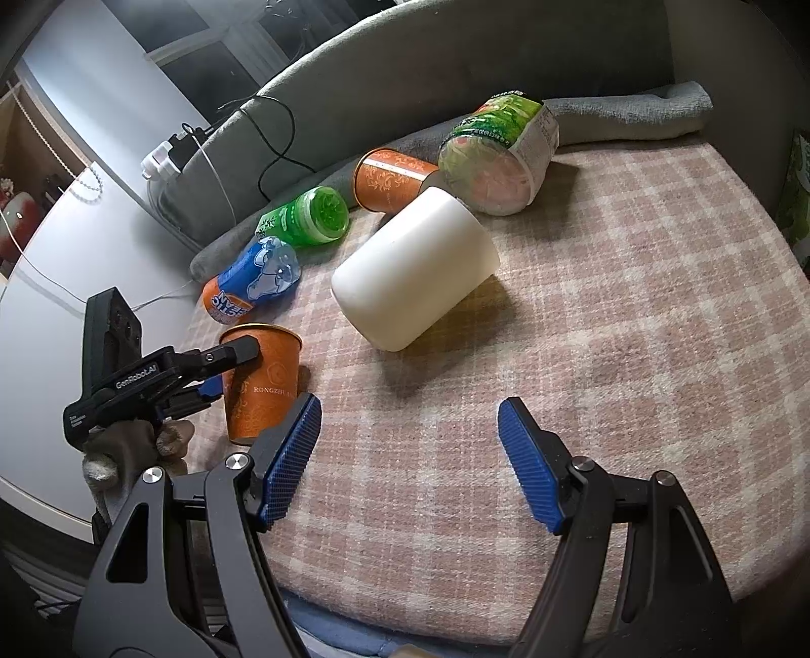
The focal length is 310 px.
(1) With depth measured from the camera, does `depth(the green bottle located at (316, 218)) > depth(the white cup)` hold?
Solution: yes
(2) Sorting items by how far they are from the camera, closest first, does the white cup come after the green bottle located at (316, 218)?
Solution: no
